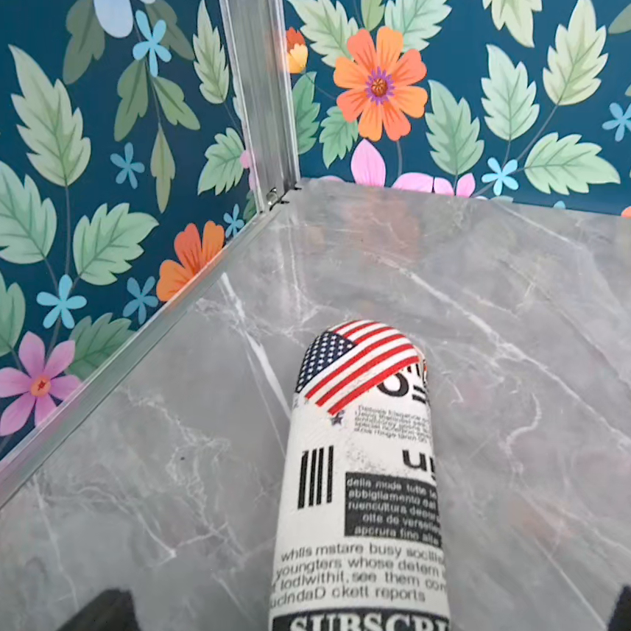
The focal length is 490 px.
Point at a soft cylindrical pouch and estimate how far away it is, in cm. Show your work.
Position in the image: (361, 501)
Edges: (278, 528), (439, 524)
Size in pixels = sqrt((439 - 278)^2 + (528 - 524)^2) = 161 px
True size: about 5.6 cm
Distance from the camera = focal length * true size / size in pixels = 490 * 5.6 / 161 = 17.0 cm
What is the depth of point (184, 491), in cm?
22.3
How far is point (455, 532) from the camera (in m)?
0.206
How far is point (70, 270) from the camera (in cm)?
32.2
